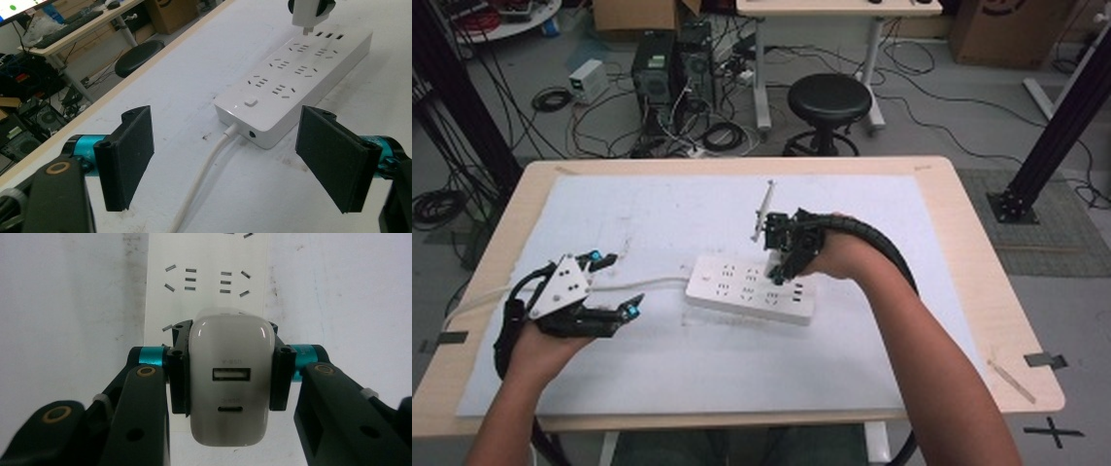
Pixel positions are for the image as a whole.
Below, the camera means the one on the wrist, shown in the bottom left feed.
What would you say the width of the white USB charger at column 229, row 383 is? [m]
0.032 metres
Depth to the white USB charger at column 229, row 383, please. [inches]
3.3 inches
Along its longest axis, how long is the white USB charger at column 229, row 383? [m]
0.056 metres
